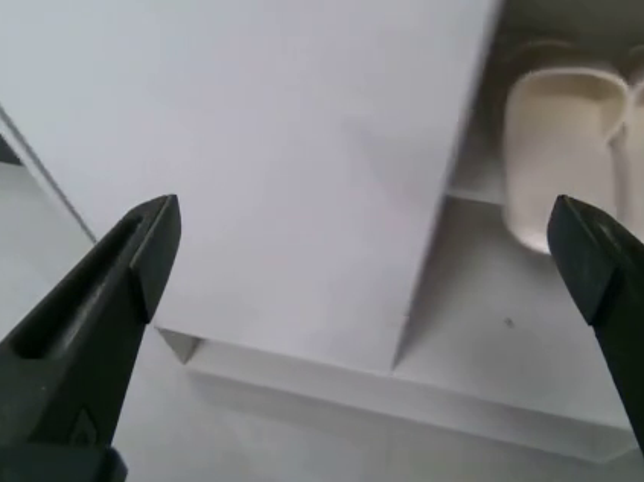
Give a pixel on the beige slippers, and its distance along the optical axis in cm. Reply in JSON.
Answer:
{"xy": [626, 155], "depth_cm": 38.7}

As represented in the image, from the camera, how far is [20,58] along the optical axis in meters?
0.271

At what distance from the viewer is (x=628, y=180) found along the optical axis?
0.372 m

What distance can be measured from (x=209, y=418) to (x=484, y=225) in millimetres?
436

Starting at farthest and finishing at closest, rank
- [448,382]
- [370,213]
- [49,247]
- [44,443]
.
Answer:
[49,247]
[448,382]
[370,213]
[44,443]

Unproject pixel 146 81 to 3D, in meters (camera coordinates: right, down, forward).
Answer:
(-0.093, -0.085, 0.266)

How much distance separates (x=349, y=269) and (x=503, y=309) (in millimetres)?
271

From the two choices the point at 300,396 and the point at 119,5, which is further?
the point at 300,396

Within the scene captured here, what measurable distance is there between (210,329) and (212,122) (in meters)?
0.305

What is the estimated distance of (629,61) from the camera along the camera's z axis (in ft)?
1.488

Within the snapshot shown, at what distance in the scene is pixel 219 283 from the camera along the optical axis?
1.447 ft

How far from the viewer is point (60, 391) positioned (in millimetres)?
73

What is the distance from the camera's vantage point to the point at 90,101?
0.942 feet

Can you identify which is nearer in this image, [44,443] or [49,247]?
[44,443]

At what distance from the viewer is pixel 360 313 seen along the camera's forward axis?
435mm

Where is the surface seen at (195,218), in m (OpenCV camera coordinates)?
(-0.091, -0.017, 0.364)

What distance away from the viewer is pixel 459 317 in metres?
0.564

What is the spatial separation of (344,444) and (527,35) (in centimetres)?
52.1
